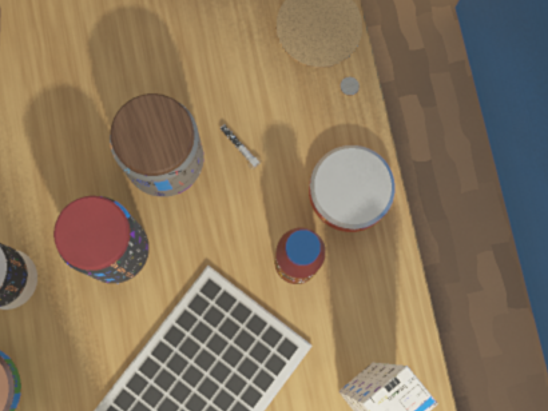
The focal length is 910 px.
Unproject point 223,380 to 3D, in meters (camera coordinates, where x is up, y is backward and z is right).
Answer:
(-0.169, -0.891, -0.048)

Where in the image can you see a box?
(388, 398)

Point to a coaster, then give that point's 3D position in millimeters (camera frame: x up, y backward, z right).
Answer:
(318, 26), at (191, -963, 48)

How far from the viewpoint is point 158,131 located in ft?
2.722

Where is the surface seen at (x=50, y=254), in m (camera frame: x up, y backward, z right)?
(-0.049, -0.924, -0.224)

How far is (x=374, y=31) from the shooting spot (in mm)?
1758

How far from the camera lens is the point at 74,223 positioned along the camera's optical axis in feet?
2.593

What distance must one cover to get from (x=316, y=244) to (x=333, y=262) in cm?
13.7

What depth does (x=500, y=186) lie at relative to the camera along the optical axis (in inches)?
67.46

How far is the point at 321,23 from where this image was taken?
96.4 centimetres

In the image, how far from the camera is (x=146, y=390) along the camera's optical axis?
0.892 meters

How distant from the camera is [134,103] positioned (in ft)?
2.734

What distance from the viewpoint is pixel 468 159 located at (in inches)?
67.77
